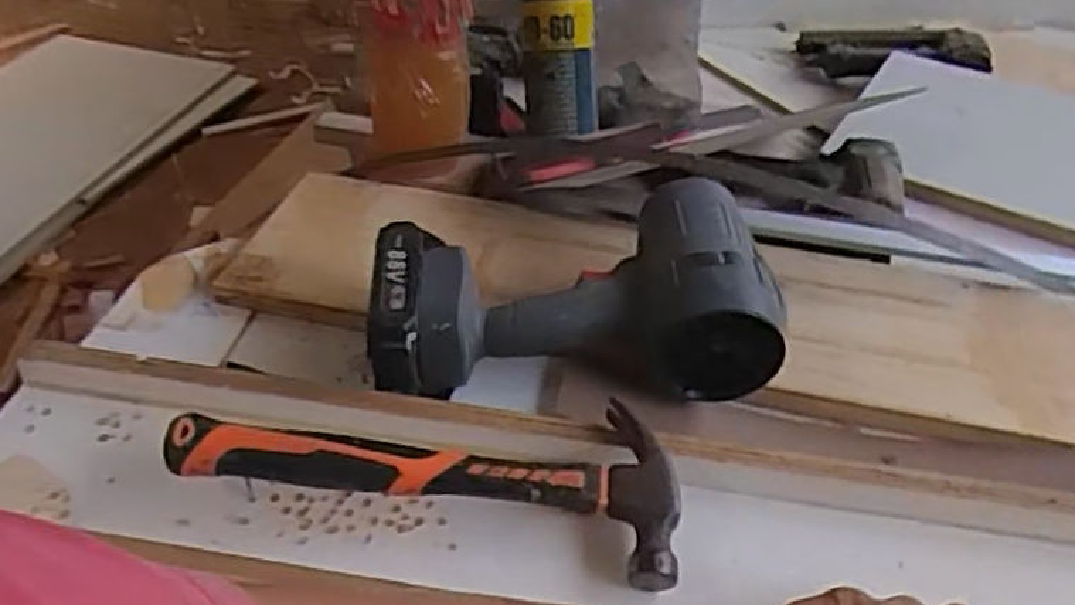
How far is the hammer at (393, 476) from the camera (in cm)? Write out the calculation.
Opposite edges: (163, 434), (678, 560)
Actual size parallel to the image plane ≈ 28.9 cm
Size in the image = √((678 - 163)² + (560 - 434)²) = 530 px
Focal length ≈ 980 px
Depth = focal length · actual size / size in the image = 980 · 28.9 / 530 = 53.4 cm
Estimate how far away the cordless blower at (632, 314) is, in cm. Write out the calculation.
Opposite edges: (367, 303), (785, 303)
Actual size parallel to the image plane ≈ 27.7 cm
Size in the image = 785 - 367 = 418 px
Depth = focal length · actual size / size in the image = 980 · 27.7 / 418 = 64.9 cm
